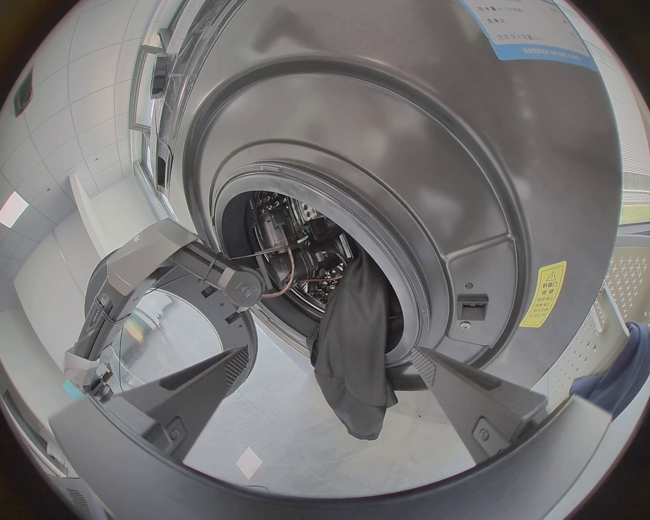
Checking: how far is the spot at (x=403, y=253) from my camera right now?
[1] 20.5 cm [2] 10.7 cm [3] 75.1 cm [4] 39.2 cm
[2] 10.7 cm
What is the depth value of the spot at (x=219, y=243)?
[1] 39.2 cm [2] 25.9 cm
[2] 25.9 cm
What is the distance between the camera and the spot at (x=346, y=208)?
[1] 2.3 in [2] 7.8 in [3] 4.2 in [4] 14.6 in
[3] 4.2 in
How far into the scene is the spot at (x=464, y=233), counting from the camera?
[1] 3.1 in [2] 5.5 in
[1] 3.1 in
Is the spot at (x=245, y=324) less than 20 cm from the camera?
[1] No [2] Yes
[1] No
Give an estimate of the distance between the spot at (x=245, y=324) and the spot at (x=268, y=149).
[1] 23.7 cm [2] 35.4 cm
[2] 35.4 cm
